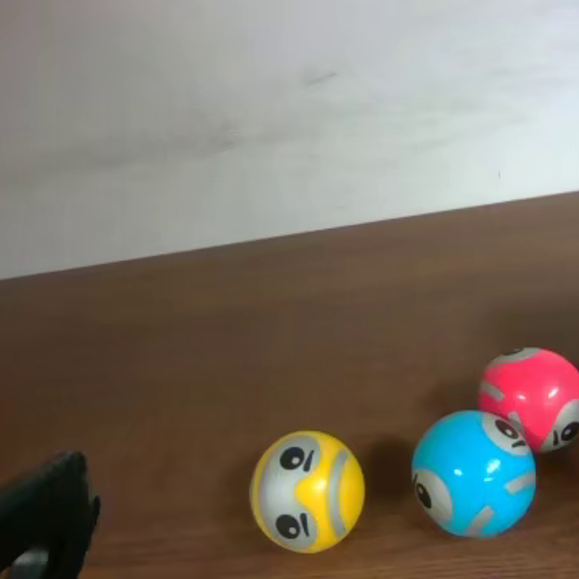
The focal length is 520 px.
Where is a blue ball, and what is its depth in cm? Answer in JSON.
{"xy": [472, 467], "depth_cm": 23.3}
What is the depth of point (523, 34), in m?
0.526
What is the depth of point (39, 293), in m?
0.616
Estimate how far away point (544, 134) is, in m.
0.577
